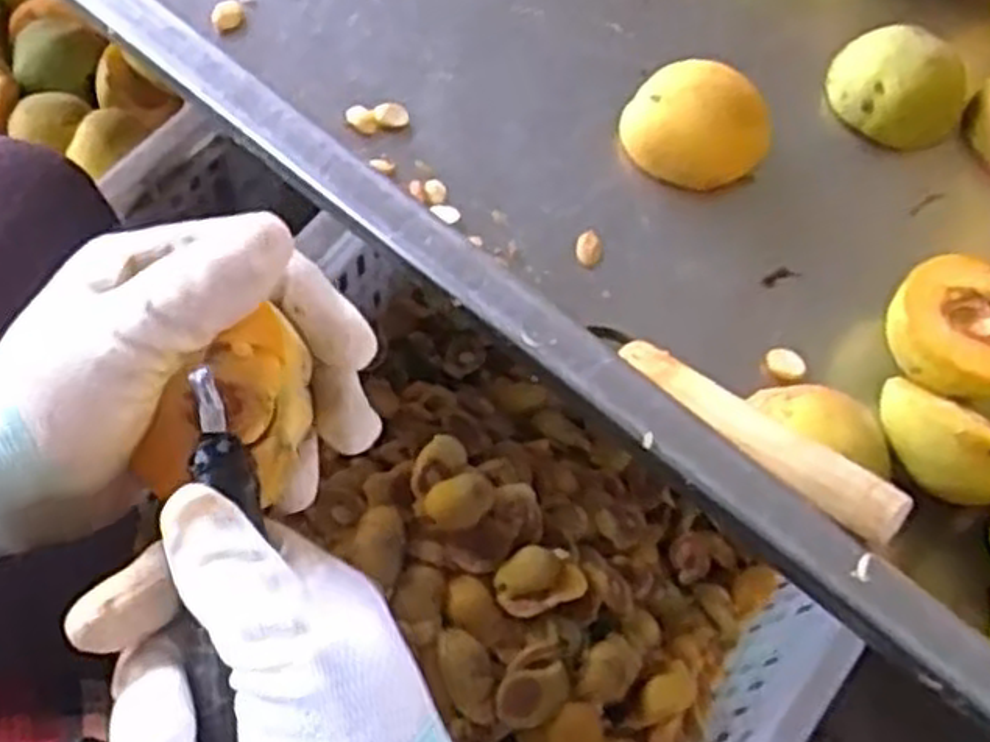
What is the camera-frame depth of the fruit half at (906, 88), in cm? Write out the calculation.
Opposite edges: (824, 89), (971, 89)
True span across the view ~ 6.7 cm
Apparent span = 971 - 824 = 147 px
Focal length ~ 1020 px
Distance = focal length * true span / apparent span = 1020 * 6.7 / 147 = 46.5 cm
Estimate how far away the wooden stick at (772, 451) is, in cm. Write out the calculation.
Opposite edges: (626, 345), (901, 529)
True span across the view ~ 11.9 cm
Apparent span = sqrt((901 - 626)**2 + (529 - 345)**2) = 331 px
Distance = focal length * true span / apparent span = 1020 * 11.9 / 331 = 36.7 cm
